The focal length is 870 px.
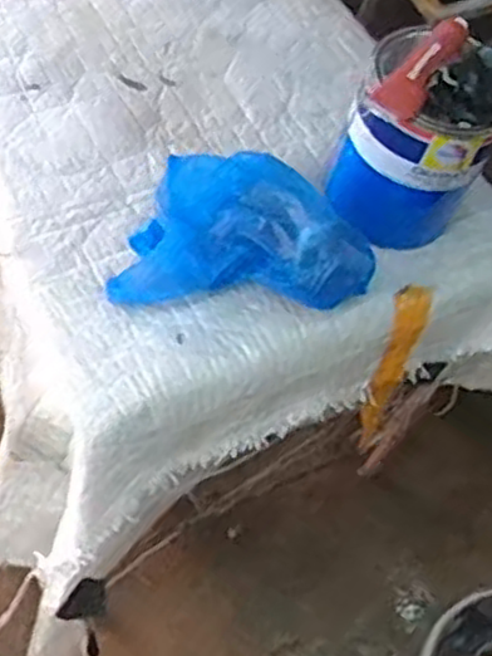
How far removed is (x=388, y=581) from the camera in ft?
5.250

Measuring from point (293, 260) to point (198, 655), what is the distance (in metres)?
0.862

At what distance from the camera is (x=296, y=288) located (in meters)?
0.942

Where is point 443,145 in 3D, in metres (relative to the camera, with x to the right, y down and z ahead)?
(0.207, -0.191, 0.901)

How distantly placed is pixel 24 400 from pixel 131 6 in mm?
597

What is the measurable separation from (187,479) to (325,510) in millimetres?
627

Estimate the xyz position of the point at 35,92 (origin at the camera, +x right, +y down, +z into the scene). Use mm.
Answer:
(-269, -300, 1078)

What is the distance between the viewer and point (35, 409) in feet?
3.081

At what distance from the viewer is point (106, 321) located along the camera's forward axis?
935mm

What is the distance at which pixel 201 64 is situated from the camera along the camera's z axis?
1143 mm

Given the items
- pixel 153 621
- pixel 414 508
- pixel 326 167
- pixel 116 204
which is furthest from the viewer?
pixel 414 508

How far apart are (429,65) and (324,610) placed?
1.030 metres

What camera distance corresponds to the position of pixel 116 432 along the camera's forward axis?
900mm

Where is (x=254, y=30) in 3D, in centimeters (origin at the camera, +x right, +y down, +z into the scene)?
(1.2, -41.7, 118.7)

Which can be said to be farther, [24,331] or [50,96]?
[50,96]

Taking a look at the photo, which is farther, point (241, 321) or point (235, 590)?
point (235, 590)

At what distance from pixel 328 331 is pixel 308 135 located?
294 millimetres

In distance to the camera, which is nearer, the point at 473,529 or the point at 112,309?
the point at 112,309

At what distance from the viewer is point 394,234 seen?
1049mm

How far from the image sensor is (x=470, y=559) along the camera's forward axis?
1.628m

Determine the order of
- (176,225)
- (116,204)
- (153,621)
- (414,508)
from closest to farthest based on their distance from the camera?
(176,225)
(116,204)
(153,621)
(414,508)

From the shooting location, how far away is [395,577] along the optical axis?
1.602m

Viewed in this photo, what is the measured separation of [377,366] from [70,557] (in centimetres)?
41.1
